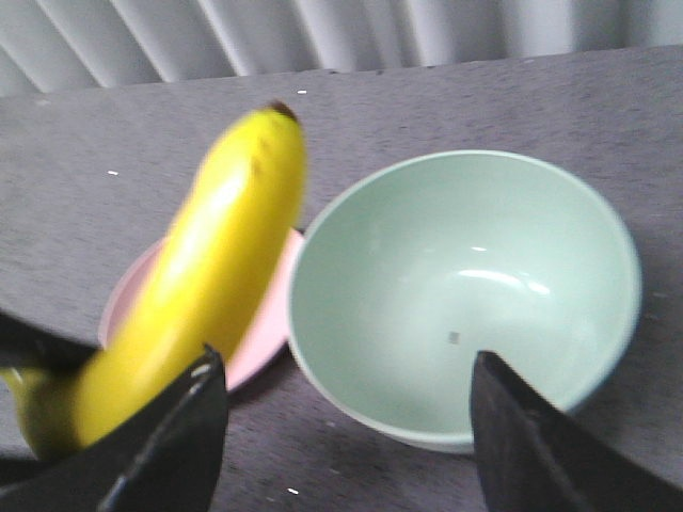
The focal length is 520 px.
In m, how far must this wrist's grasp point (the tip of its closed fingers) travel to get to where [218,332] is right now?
0.081

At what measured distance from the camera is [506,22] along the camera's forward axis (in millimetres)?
555

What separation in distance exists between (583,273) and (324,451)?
0.646 feet

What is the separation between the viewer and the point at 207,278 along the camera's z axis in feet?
0.588

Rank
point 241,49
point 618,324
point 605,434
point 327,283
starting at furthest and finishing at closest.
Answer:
point 241,49
point 327,283
point 605,434
point 618,324

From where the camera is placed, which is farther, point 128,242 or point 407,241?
point 128,242

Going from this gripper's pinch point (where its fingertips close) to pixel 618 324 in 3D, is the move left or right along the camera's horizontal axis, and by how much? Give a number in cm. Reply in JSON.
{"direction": "right", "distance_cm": 12.3}

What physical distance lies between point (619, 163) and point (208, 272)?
36.5cm

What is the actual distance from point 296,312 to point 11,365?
0.534ft

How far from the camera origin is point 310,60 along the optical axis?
69.4 centimetres

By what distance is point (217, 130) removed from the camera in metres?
0.669

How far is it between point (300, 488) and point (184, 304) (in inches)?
8.19

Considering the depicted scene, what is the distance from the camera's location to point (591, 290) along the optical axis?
0.965 feet

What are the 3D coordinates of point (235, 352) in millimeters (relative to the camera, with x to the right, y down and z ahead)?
(-41, 40, 193)

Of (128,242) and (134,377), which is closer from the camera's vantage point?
(134,377)

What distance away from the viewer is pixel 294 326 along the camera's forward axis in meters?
0.316

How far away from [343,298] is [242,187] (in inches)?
7.85

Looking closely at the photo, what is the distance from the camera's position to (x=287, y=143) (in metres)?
0.188

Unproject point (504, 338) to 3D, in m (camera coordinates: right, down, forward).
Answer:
(0.105, 0.062, 0.349)

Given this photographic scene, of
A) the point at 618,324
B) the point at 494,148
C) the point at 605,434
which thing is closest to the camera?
the point at 618,324

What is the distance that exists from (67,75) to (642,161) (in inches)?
34.56

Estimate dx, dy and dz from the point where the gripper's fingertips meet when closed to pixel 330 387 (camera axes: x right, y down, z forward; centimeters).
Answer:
(-0.9, 4.7, 17.2)

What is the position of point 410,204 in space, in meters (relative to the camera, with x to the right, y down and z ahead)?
(0.046, -0.029, 0.375)

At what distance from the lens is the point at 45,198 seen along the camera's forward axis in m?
0.703

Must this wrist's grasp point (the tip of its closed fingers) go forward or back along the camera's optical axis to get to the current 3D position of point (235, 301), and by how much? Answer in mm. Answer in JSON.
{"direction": "forward", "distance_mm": 67}

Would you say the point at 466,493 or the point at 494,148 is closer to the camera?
the point at 466,493

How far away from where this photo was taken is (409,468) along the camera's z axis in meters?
0.320
